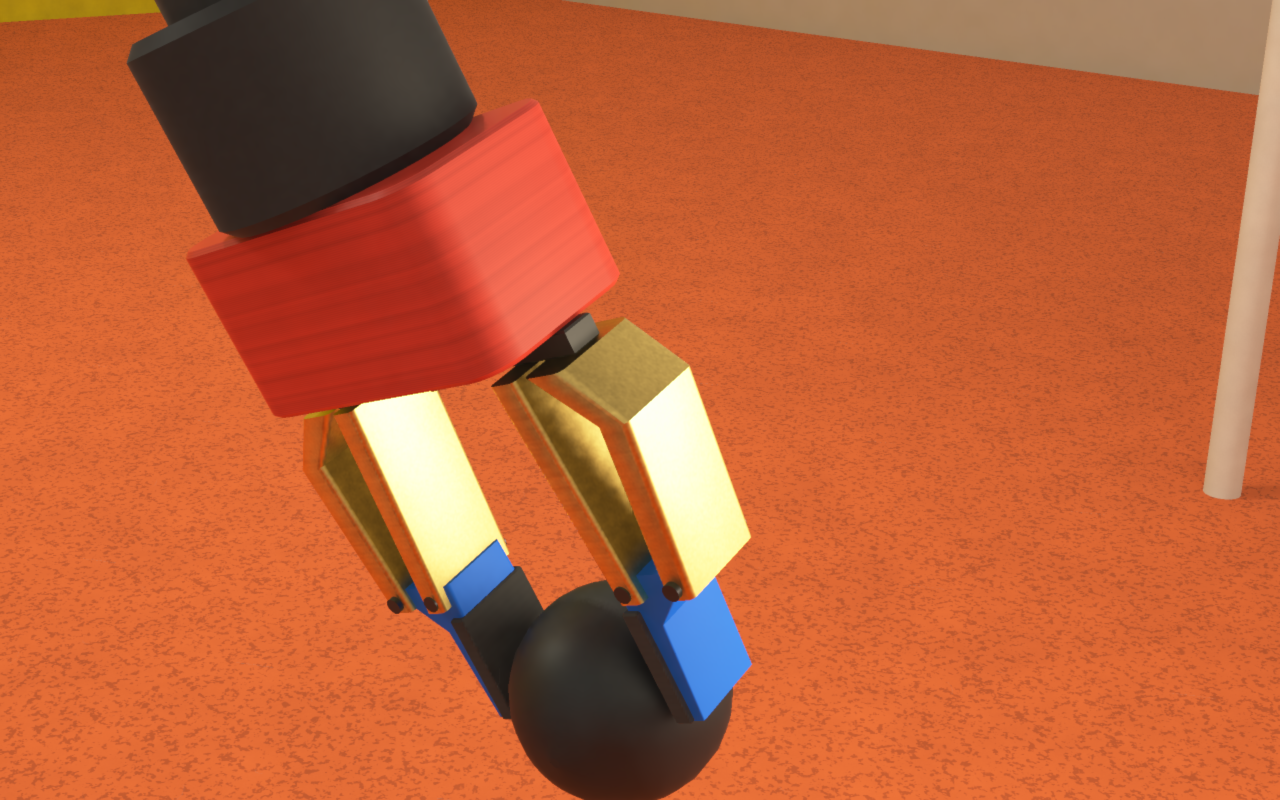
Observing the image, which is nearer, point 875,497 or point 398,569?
point 398,569

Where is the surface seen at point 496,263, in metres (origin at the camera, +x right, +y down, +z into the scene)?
(-0.030, -0.029, 0.354)

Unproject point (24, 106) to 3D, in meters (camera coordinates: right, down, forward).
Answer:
(-1.040, -0.496, 2.851)

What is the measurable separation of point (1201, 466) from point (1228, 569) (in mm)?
204

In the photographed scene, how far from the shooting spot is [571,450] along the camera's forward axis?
1.233 ft

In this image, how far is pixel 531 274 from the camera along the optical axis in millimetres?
361

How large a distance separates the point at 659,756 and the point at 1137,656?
0.711 metres

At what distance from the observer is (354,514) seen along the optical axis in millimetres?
433

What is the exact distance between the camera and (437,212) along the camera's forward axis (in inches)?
13.57

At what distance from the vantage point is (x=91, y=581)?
3.641ft

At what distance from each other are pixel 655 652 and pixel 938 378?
1203 millimetres

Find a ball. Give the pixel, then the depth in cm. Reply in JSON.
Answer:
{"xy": [602, 706], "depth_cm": 40.0}

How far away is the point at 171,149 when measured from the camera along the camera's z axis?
2522 mm

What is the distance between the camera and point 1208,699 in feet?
3.259

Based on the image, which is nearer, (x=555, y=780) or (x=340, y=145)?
(x=340, y=145)

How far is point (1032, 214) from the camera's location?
2.233 metres

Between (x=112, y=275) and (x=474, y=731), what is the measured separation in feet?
3.500
